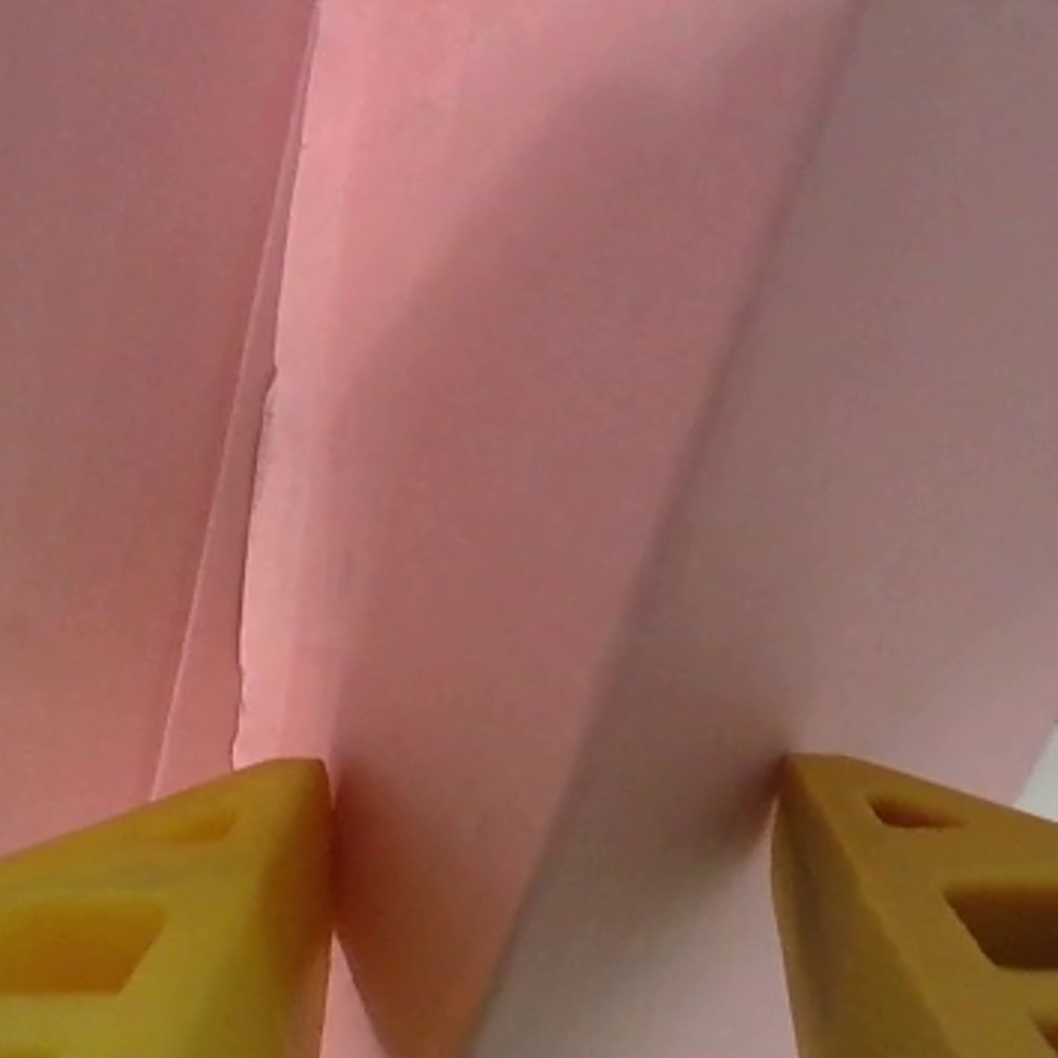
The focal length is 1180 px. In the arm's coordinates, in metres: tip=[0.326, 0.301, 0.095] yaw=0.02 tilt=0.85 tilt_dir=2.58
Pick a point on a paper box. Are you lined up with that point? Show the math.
Paper box: at (799, 222)
Going straight down, the gripper lands at: (554, 826)
Gap right in the picture ≈ 0.030 m
Gap up in the picture ≈ 0.044 m
Picture right, in the arm's axes = (cos(yaw), sin(yaw)) = (cos(0.02), sin(0.02)) = (1.000, 0.020)
Picture up, in the arm's axes = (-sin(yaw), cos(yaw)) = (-0.020, 1.000)
Move = gap right × picture right + gap up × picture up = 0.030 × (1.000, 0.020) + 0.044 × (-0.020, 1.000) = (0.029, 0.045) m
Target = tip + move = (0.326, 0.301) + (0.029, 0.045) = (0.355, 0.346) m
Length of the move = √(0.029² + 0.045²) = 0.054 m
Lined up (within 0.02 m)? 0.054 ≥ 0.02, so no
